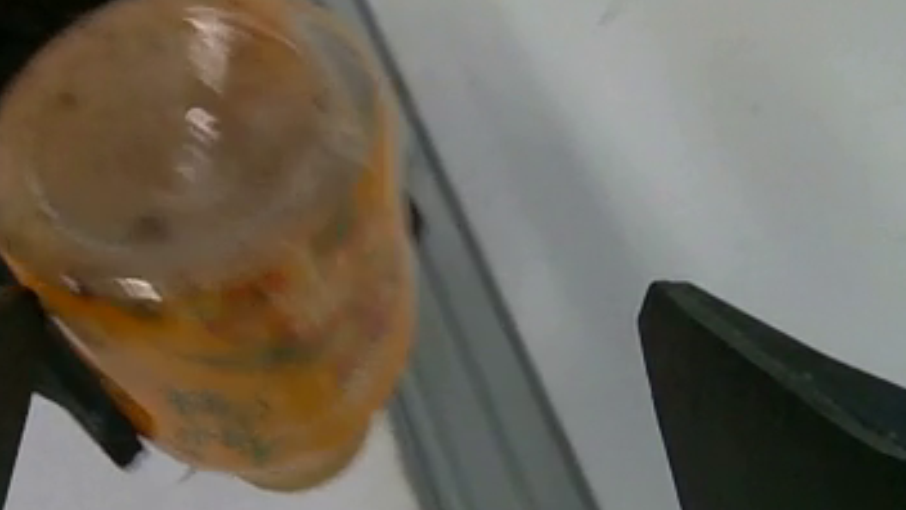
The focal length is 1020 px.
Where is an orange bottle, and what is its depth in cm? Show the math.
Location: (191, 168)
Endpoints: (79, 349), (389, 101)
Size in pixels = √((389 - 79)² + (349 - 101)²) = 397 px
Physical size ≈ 6.1 cm
Depth = focal length · physical size / size in pixels = 1020 · 6.1 / 397 = 15.7 cm
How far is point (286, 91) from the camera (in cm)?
16.3
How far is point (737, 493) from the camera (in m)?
0.11
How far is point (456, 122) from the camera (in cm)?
55.2
